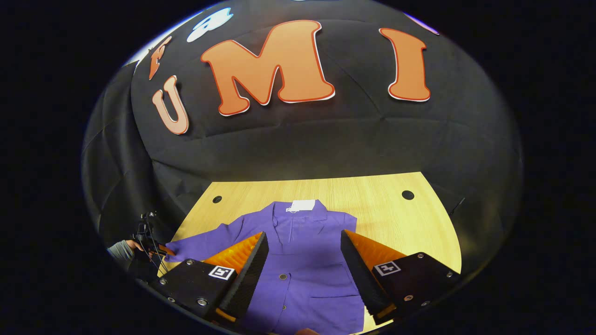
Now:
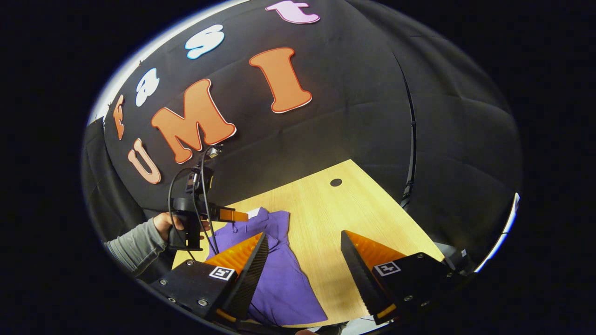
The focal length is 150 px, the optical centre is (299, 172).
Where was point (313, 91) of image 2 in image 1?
[432, 92]
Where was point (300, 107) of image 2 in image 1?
[416, 101]
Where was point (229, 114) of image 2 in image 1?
[333, 72]
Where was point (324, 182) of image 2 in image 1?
[395, 190]
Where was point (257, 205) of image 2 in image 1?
[308, 194]
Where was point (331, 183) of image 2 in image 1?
[403, 194]
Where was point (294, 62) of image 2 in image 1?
[425, 55]
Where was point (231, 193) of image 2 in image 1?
[280, 169]
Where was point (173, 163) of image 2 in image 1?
[214, 113]
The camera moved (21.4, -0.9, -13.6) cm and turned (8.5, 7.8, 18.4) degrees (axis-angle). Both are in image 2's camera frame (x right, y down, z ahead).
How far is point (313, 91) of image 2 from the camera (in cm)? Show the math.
In image 1: (432, 92)
Lens distortion: too large to triangulate
Depth ≈ 47.7 cm
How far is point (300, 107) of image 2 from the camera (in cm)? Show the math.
In image 1: (416, 101)
Lens distortion: too large to triangulate
Depth ≈ 51.5 cm
